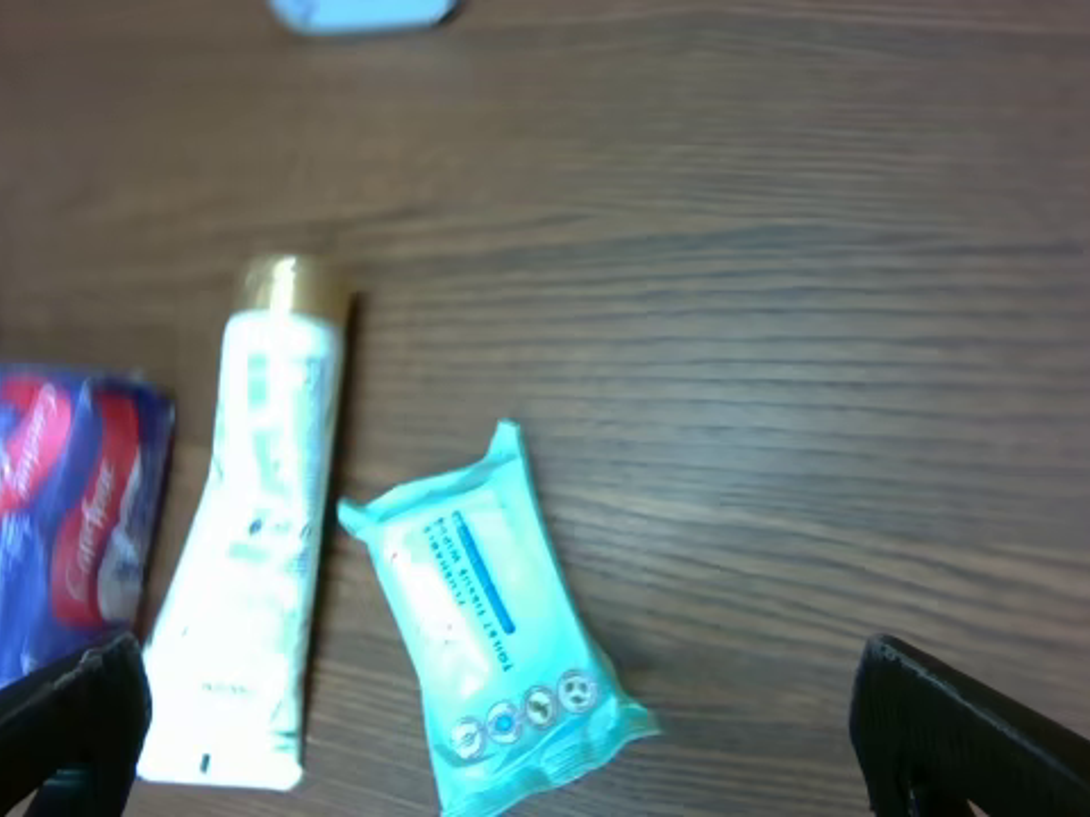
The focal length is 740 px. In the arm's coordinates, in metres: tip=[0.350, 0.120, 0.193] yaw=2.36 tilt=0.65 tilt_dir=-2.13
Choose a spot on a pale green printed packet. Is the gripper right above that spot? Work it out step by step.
Pale green printed packet: at (534, 716)
Spot straight below the gripper: (583, 596)
Gap right in the picture ≈ -0.016 m
Gap up in the picture ≈ -0.040 m
Picture right, in the arm's axes = (cos(yaw), sin(yaw)) = (cos(2.36), sin(2.36)) = (-0.710, 0.704)
Picture up, in the arm's axes = (-sin(yaw), cos(yaw)) = (-0.704, -0.710)
Move = gap right * picture right + gap up * picture up = -0.016 * (-0.710, 0.704) + (-0.040) * (-0.704, -0.710) = (0.040, 0.017) m
New position = tip + move = (0.350, 0.120) + (0.040, 0.017) = (0.390, 0.137) m
Length of the move = sqrt(0.040^2 + 0.017^2) = 0.043 m
Lined up (within 0.02 m)? 0.043 >= 0.02, so no
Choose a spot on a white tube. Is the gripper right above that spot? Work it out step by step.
White tube: at (225, 647)
Spot straight below the gripper: (583, 596)
Gap right in the picture ≈ -0.135 m
Gap up in the picture ≈ -0.020 m
Picture right, in the arm's axes = (cos(yaw), sin(yaw)) = (cos(2.36), sin(2.36)) = (-0.710, 0.704)
Picture up, in the arm's axes = (-sin(yaw), cos(yaw)) = (-0.704, -0.710)
Move = gap right * picture right + gap up * picture up = -0.135 * (-0.710, 0.704) + (-0.020) * (-0.704, -0.710) = (0.110, -0.081) m
New position = tip + move = (0.350, 0.120) + (0.110, -0.081) = (0.460, 0.039) m
Length of the move = sqrt(0.110^2 + (-0.081)^2) = 0.137 m
Lined up (within 0.02 m)? 0.137 >= 0.02, so no
